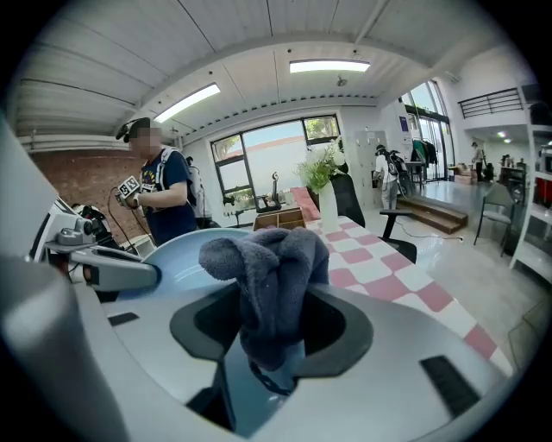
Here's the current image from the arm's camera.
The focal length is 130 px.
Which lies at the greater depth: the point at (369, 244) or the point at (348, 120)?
point at (348, 120)

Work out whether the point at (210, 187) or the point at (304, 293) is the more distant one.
point at (210, 187)

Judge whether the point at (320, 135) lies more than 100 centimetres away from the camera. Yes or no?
Yes.

